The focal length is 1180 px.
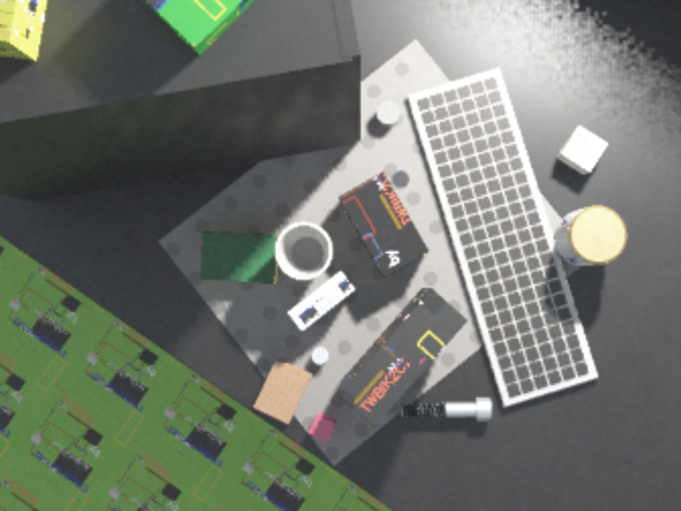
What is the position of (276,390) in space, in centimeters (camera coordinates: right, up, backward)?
(-8.4, -17.6, -155.7)

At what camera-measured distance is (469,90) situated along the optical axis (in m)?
1.570

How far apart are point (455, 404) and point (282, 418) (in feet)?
0.743

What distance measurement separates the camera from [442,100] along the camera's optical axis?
1570 millimetres

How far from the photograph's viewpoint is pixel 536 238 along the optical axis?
156.3 cm

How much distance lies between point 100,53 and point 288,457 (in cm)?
157.9

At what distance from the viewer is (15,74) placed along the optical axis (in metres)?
0.996

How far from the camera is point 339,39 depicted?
99.3 centimetres

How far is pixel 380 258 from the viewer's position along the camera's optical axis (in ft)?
4.947

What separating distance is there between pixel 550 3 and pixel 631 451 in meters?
0.613

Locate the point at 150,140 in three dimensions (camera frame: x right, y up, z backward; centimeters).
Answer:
(-20.0, 12.1, -124.1)

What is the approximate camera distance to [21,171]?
1.295 meters

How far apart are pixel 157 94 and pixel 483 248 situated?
0.679 meters

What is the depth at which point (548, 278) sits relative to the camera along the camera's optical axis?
1561 mm
